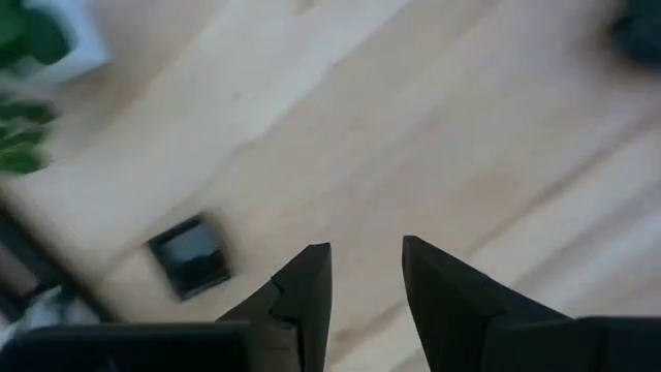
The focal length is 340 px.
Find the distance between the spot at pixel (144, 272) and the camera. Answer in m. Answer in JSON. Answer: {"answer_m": 0.297}
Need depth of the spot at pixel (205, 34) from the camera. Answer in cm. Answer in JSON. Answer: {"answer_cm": 26.2}
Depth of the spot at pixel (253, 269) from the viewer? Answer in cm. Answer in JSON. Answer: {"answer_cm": 29.2}
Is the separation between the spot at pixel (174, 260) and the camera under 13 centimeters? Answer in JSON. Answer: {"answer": false}
